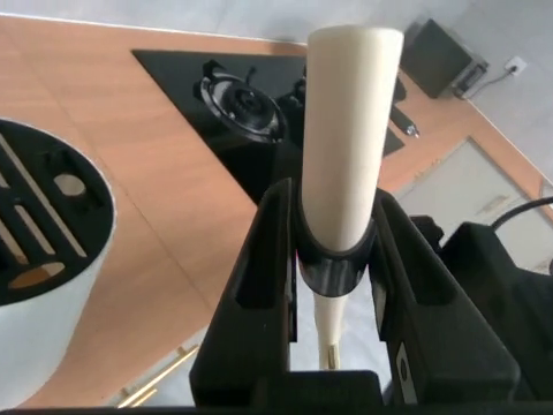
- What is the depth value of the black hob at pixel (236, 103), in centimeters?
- Roughly 79.5 cm.
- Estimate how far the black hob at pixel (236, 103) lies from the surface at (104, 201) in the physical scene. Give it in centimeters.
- Roughly 56.9 cm.
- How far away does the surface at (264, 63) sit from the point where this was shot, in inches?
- Roughly 40.3 in from the viewpoint.
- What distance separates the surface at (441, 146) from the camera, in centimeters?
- Close to 132.0 cm.
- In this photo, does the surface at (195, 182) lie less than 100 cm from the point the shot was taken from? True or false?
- True.
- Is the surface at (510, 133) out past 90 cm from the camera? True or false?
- True.
